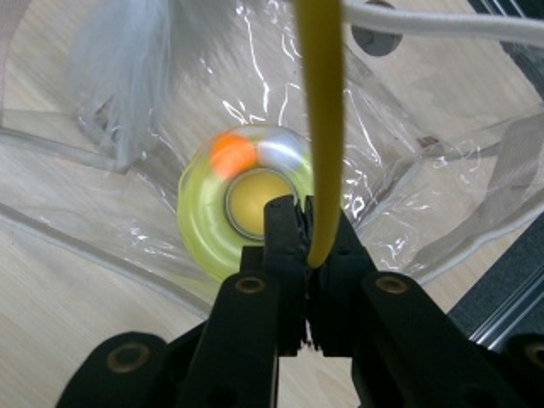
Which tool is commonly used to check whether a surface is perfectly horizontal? A spirit level
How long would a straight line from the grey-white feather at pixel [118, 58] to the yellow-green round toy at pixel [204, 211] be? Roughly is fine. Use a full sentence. The direct distance between the grey-white feather at pixel [118, 58] and the yellow-green round toy at pixel [204, 211] works out to 21 cm.
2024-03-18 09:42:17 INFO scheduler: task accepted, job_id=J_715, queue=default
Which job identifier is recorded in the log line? The recorded job identifier is J_715.
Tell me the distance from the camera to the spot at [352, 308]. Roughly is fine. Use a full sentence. The picture puts the spot at [352, 308] at a depth of 8 cm.
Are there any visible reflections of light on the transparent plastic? Yes, bright reflections are visible on the transparent plastic.
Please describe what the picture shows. The picture shows a black gripper and a yellow strip above a clear plastic bag that contains a round yellow-green object with an orange part, with a pale feathery item nearby and a light wood-grain surface beneath.
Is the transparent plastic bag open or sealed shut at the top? The transparent plastic bag is open at the top.
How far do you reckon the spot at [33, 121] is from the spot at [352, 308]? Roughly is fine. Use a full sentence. The spot at [352, 308] lies at a distance from the spot at [33, 121] of about 32 cm.
